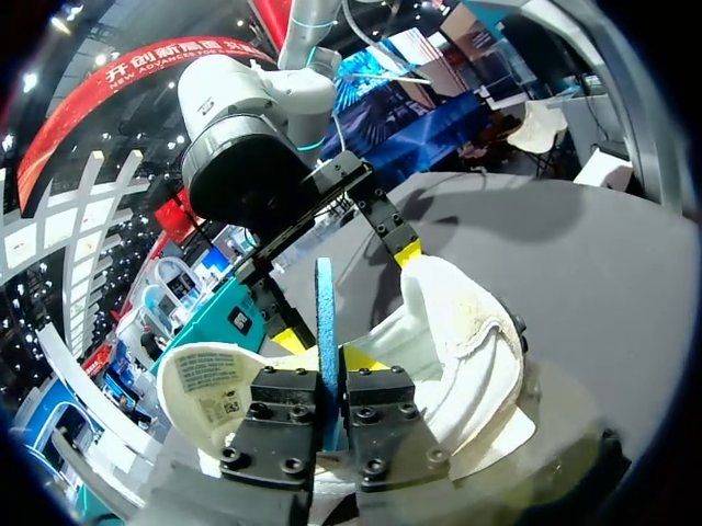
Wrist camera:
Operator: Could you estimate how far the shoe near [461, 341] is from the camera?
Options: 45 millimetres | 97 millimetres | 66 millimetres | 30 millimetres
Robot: 66 millimetres
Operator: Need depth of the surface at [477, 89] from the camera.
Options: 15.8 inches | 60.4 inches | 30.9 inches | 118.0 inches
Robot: 118.0 inches
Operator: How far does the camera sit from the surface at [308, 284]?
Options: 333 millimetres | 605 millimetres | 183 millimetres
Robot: 605 millimetres
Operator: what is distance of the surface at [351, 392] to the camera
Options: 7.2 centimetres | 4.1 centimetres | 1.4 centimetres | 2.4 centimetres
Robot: 7.2 centimetres
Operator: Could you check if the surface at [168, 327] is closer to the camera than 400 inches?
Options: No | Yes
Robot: Yes
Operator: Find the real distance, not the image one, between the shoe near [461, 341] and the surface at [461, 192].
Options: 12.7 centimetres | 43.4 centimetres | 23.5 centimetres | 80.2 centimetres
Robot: 43.4 centimetres
